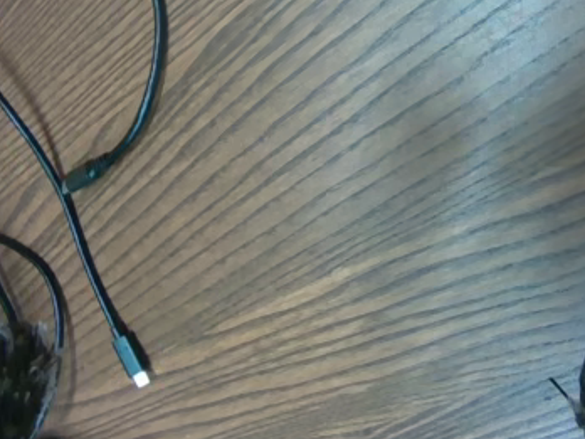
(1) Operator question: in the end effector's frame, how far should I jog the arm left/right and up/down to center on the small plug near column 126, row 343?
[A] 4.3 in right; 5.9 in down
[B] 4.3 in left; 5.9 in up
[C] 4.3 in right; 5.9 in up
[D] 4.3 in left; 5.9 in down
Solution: [D]
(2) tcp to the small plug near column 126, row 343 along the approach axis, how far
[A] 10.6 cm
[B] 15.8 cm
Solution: [B]
